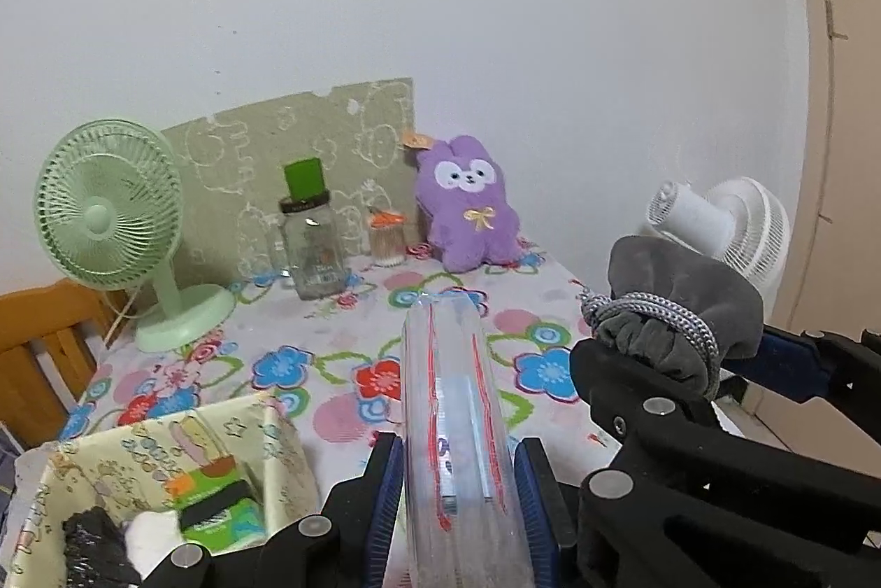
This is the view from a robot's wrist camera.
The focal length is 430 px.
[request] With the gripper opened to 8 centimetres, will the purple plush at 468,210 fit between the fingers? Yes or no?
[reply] No
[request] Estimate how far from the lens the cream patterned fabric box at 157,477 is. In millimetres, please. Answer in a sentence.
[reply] Relative to the camera, the cream patterned fabric box at 157,477 sits at a depth of 245 millimetres.
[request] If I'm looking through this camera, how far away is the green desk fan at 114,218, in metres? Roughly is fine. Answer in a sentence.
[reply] Along the camera's viewing axis, the green desk fan at 114,218 is 0.36 metres out.
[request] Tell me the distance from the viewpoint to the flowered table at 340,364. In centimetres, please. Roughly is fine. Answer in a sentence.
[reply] From the lens, the flowered table at 340,364 is about 44 centimetres away.
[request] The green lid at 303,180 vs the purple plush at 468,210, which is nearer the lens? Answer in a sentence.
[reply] Of the green lid at 303,180 and the purple plush at 468,210, the shallower in depth is the green lid.
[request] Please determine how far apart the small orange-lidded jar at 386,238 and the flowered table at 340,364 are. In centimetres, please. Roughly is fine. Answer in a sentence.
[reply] In the real scene, the small orange-lidded jar at 386,238 and the flowered table at 340,364 are separated by 25 centimetres, point to point.
